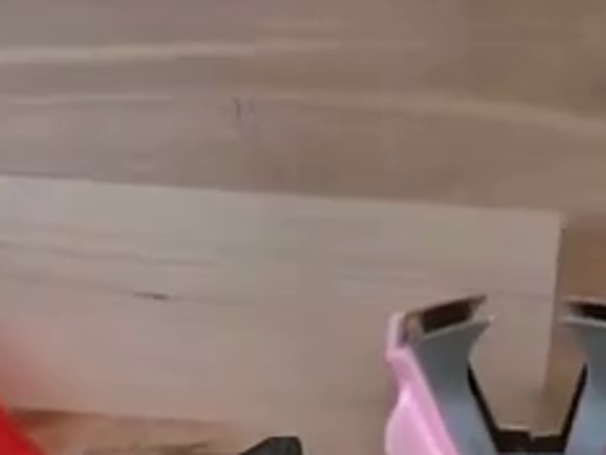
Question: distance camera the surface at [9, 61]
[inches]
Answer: I'd say 6.0 in.

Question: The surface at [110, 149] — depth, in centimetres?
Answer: Around 15.2 cm.

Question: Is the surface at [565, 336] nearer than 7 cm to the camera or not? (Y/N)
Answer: N

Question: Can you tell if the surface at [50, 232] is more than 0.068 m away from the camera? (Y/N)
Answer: Y

